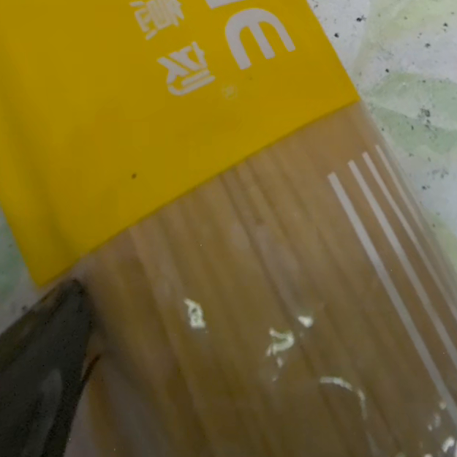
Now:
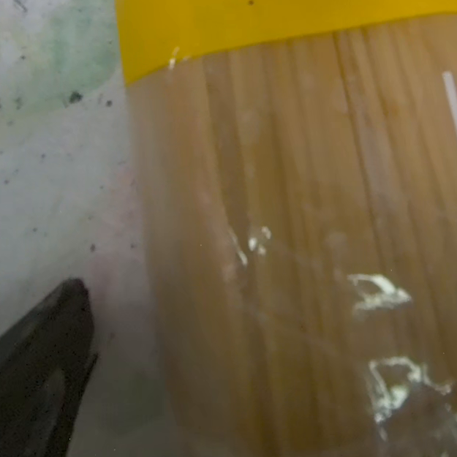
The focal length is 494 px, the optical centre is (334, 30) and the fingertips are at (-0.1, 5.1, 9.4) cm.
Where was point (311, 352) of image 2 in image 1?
out of view
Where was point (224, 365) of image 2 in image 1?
out of view
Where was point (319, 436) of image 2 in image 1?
out of view
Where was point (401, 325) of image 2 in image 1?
[346, 428]
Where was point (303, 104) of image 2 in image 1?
[208, 254]
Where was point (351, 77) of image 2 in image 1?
[246, 211]
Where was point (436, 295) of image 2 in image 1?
[370, 384]
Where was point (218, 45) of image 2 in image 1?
[115, 228]
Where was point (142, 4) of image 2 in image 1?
[33, 212]
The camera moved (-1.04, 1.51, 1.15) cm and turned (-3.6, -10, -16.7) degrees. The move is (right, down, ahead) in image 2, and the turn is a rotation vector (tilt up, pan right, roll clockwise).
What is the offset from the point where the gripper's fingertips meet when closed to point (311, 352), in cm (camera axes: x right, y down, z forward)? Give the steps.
Match in image 1: out of view, so can't triangulate
Estimated depth ≈ 7.8 cm
Right of the camera ≈ -0.4 cm
Down from the camera ≈ 4.7 cm
Offset = (right, down, depth) - fingertips = (-0.4, 4.7, 7.8) - (-0.1, 5.1, 9.4) = (-0.3, -0.4, -1.6) cm
Between the fingers? maybe
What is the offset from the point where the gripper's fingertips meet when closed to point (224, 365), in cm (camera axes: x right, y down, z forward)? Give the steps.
Match in image 1: out of view, so can't triangulate
Estimated depth ≈ 7.8 cm
Right of the camera ≈ -1.7 cm
Down from the camera ≈ 4.9 cm
Offset = (right, down, depth) - fingertips = (-1.7, 4.9, 7.8) - (-0.1, 5.1, 9.4) = (-1.6, -0.2, -1.6) cm
Between the fingers? yes
